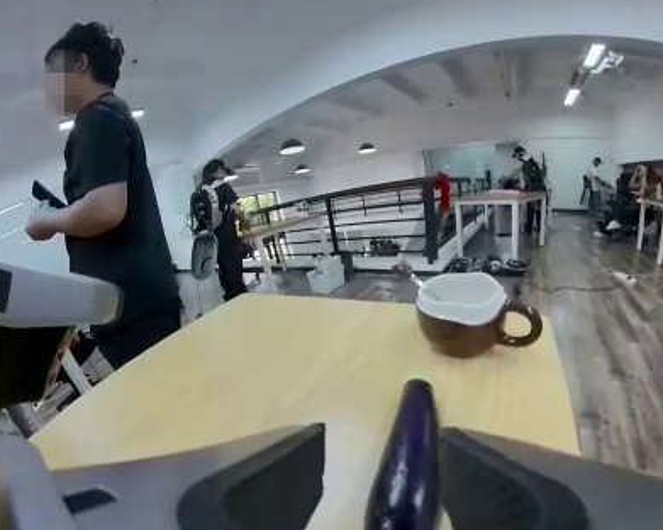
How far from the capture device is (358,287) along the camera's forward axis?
279.1 centimetres

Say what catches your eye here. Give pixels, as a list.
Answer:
- eggplant (404,478)

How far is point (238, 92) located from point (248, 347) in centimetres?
453.7

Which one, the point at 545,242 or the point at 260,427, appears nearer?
the point at 260,427

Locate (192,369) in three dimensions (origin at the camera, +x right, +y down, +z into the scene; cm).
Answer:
(-20.5, 14.3, 33.8)

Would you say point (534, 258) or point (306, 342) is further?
point (534, 258)

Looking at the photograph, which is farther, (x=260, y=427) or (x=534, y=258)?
(x=534, y=258)

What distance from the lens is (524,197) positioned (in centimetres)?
241.9

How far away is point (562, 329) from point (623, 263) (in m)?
2.101

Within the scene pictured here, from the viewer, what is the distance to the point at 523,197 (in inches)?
95.27

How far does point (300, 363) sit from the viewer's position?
0.978ft

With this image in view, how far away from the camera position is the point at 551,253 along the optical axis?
258.2cm

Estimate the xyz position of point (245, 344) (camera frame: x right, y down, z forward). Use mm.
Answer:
(-133, 117, 375)

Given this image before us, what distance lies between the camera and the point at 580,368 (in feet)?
2.833

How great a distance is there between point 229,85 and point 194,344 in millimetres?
4695

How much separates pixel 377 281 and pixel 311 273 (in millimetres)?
734

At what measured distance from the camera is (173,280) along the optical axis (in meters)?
0.806

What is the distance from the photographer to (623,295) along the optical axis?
50.93 inches
